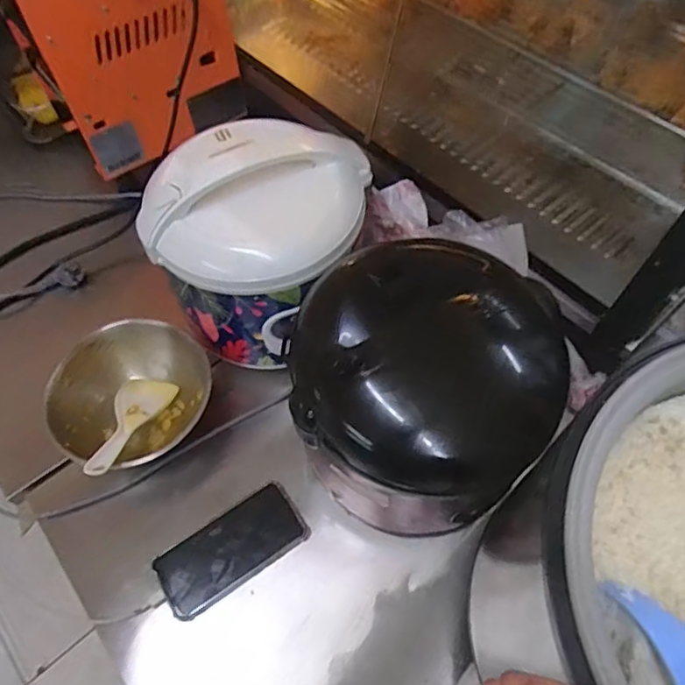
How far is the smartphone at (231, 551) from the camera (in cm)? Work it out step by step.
Edge pixels: (164, 596), (295, 508)
Physical span across the line of sight ≈ 18.1 cm
Span in pixels = sqrt((295 - 164)^2 + (596 - 508)^2) = 158 px
Focal length ≈ 570 px
Depth = focal length * physical span / span in pixels = 570 * 18.1 / 158 = 65.3 cm
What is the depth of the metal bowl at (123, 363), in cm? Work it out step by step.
Edge pixels: (44, 394), (211, 393)
Physical span across the line of sight ≈ 20.8 cm
Span in pixels = sqrt((211 - 44)^2 + (394 - 393)^2) = 167 px
Depth = focal length * physical span / span in pixels = 570 * 20.8 / 167 = 71.0 cm
